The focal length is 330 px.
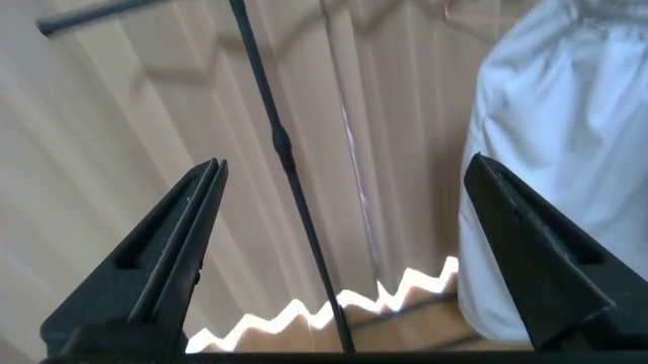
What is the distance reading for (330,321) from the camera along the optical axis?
1.247 metres

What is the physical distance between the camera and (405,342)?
1.119 meters

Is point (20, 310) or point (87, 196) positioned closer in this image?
point (87, 196)

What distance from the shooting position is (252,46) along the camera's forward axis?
0.551 meters

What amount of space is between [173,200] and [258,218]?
35.17 inches

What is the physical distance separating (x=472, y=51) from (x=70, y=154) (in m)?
0.988

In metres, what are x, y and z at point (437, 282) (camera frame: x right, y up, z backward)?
(0.441, -0.385, -1.255)

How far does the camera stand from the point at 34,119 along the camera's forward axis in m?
0.723

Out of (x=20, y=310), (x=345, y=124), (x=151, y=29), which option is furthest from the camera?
(x=20, y=310)

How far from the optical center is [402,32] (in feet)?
2.494

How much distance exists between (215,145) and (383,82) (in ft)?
1.469

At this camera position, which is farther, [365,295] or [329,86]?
[365,295]

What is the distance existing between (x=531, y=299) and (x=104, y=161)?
0.916 m

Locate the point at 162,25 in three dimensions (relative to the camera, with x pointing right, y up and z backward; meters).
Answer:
(-0.322, 0.316, -0.674)

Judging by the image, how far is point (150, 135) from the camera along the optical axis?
2.606 feet

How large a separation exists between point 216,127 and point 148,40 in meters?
0.232

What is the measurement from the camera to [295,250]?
1.052m

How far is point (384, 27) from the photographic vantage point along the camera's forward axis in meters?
0.760

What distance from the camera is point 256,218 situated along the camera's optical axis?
1001 millimetres

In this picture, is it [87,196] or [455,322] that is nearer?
[87,196]

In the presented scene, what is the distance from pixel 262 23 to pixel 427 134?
20.22 inches

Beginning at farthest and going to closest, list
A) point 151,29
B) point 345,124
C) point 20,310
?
point 20,310
point 345,124
point 151,29

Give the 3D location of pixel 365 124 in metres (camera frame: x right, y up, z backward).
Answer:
(0.108, 0.138, -0.820)
